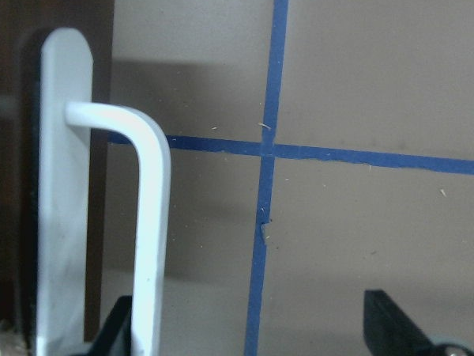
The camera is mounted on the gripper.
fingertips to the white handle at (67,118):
Left 6.6 cm, then up 7.9 cm, then back 2.5 cm
